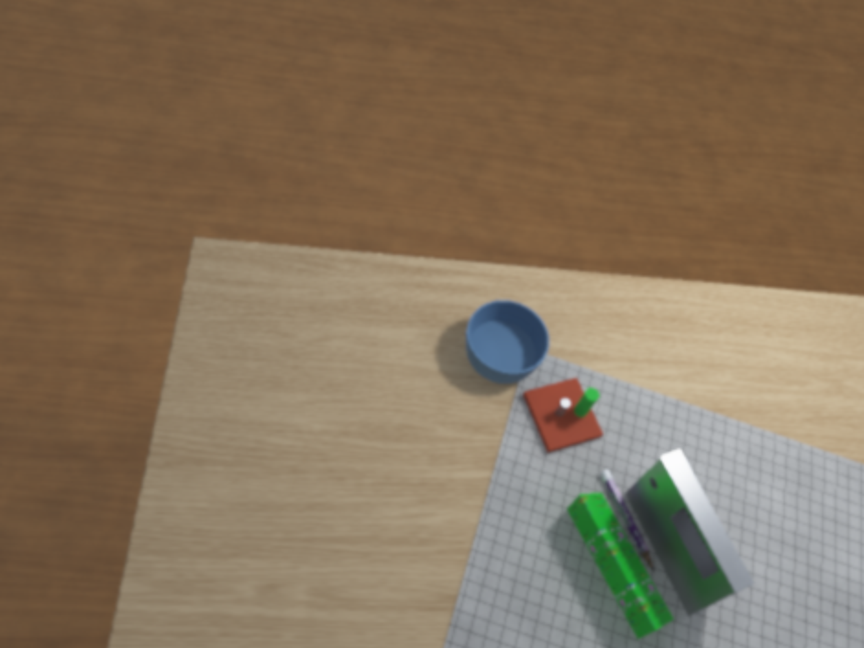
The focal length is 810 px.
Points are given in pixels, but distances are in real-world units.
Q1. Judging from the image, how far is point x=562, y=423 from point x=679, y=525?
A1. Roughly 6.4 inches.

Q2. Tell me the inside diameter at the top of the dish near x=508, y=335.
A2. Roughly 3.5 inches.

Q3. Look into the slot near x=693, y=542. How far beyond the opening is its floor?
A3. Roughly 0.7 inches.

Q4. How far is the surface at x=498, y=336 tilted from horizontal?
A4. Roughly 0°.

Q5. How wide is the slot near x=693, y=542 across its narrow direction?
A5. Roughly 1.3 inches.

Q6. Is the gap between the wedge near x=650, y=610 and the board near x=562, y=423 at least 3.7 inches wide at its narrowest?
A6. Nope.

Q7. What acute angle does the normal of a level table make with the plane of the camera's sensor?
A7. Roughly 58°.

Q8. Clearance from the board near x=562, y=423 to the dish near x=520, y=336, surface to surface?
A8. Roughly 0.5 inches.

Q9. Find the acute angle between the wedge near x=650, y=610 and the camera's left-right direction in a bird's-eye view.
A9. Roughly 65°.

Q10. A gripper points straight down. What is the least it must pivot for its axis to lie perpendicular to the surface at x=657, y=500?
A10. Roughly 90°.

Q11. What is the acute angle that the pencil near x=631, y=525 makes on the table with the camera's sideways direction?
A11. Roughly 69°.

